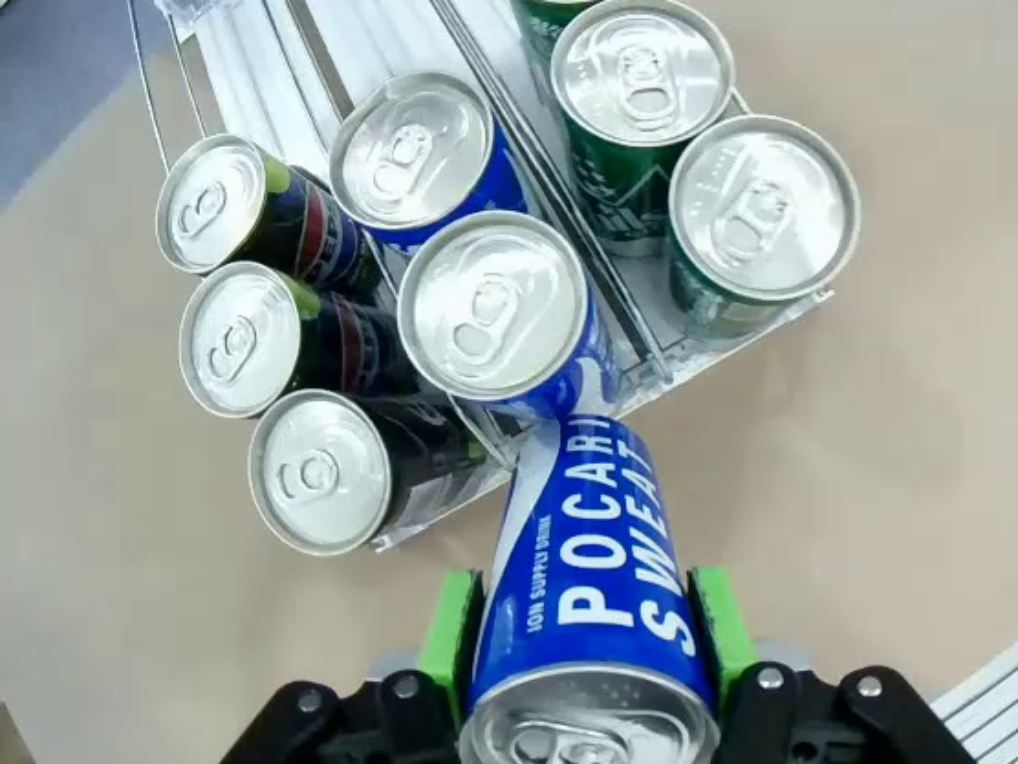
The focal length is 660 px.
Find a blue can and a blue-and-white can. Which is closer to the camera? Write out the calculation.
Blue can: at (422, 160), depth ≈ 17.6 cm
Blue-and-white can: at (592, 702), depth ≈ 10.5 cm
Compare the depths: 10.5 < 17.6
Closer: blue-and-white can
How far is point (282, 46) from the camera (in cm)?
32.8
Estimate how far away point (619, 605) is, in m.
0.118
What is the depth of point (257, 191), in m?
0.201
